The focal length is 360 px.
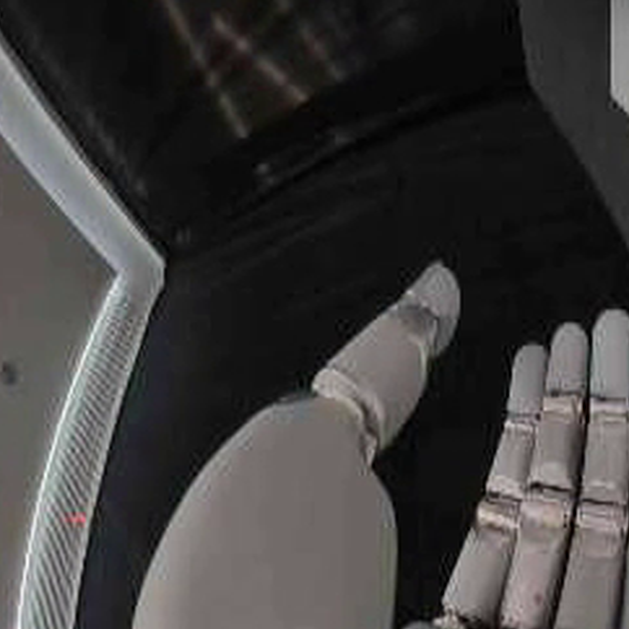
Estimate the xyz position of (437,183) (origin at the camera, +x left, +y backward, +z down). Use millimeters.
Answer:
(-384, -1114, -361)

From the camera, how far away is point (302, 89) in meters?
1.362

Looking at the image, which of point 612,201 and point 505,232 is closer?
point 612,201

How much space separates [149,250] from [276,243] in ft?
2.661

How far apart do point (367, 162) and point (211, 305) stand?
0.761m

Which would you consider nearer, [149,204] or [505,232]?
[505,232]

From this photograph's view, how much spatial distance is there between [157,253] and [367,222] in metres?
1.212

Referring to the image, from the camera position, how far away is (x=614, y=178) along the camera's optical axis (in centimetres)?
33.2

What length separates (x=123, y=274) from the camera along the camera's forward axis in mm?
1677

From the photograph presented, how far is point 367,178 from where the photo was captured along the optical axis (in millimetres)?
1351

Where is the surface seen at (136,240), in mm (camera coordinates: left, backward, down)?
(910, -1768, -329)

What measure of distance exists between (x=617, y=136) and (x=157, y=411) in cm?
145.4

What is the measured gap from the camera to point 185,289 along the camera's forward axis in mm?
1679

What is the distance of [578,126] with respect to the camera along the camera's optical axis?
1.406 ft

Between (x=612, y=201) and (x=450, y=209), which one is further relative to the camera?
(x=450, y=209)

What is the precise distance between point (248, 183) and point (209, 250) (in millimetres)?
315

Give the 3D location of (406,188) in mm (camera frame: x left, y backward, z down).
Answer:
(-297, -1186, -355)

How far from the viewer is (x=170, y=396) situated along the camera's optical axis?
51.32 inches

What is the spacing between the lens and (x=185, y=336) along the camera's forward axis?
145.2cm

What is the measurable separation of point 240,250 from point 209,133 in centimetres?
43.5

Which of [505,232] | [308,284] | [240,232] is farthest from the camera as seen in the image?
[240,232]

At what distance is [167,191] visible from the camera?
1716 millimetres

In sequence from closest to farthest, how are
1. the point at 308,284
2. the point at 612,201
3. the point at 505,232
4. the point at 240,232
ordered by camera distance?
the point at 612,201 → the point at 505,232 → the point at 308,284 → the point at 240,232
